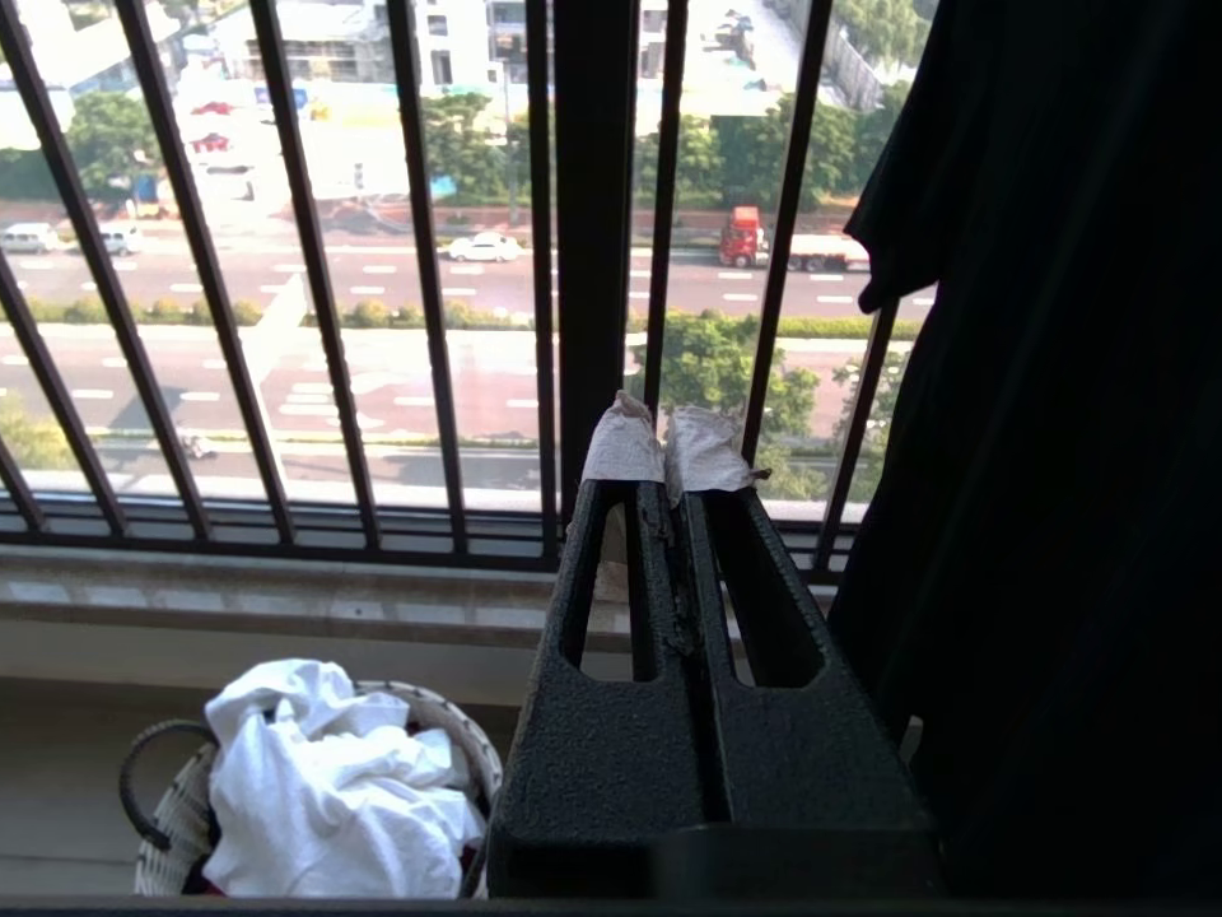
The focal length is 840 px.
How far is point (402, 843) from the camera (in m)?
0.832
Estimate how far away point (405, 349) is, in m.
1.049
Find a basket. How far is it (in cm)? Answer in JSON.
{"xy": [182, 829], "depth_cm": 93.3}
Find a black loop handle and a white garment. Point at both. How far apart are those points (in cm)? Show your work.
Black loop handle: at (199, 730), depth: about 95.6 cm
White garment: at (351, 823), depth: about 82.7 cm
Difference in the image plane: about 22.0 cm
Depth difference = 95.6 - 82.7 = 12.9 cm
Straight-line distance = sqrt(difference in the image plane^2 + depth difference^2) = sqrt(22.0^2 + 12.9^2) = 25.5 cm
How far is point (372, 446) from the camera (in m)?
1.157
